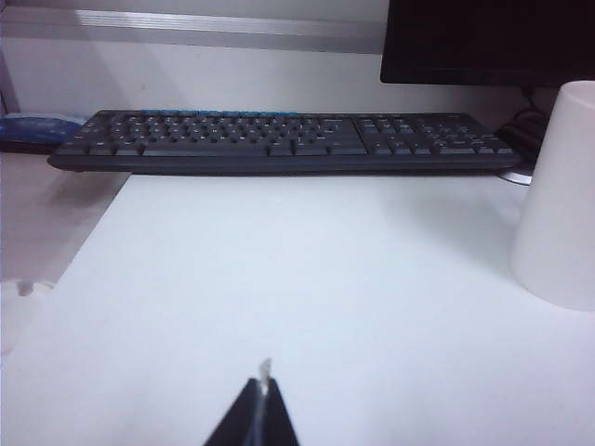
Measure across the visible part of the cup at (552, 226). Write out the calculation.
Actual size: about 12.1 cm
Edges: (552, 108), (552, 303)
Apparent size = 303 - 108 = 195 px
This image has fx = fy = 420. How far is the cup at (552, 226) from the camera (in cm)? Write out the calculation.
Distance from the camera = focal length * actual size / apparent size = 420 * 12.1 / 195 = 26.1 cm
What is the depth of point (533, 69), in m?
0.404
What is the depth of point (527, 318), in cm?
25.9
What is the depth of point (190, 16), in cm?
54.3
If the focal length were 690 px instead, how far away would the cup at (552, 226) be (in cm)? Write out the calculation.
Distance from the camera = focal length * actual size / apparent size = 690 * 12.1 / 195 = 42.8 cm
